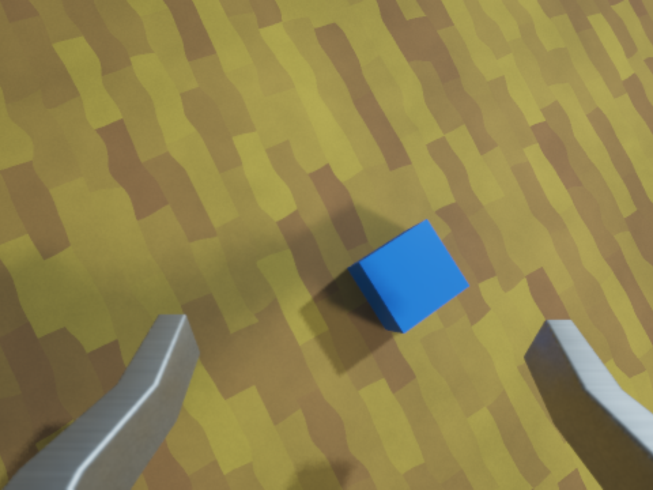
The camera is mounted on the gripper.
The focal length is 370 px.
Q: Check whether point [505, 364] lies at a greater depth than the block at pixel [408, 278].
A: Yes.
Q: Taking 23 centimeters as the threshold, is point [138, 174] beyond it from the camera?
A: No.
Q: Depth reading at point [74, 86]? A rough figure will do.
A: Roughly 16 centimeters.
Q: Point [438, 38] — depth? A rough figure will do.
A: Roughly 19 centimeters.
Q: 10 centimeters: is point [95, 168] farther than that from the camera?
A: Yes.
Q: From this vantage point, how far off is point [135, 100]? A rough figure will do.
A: Roughly 16 centimeters.
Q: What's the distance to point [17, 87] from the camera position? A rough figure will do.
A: Roughly 15 centimeters.
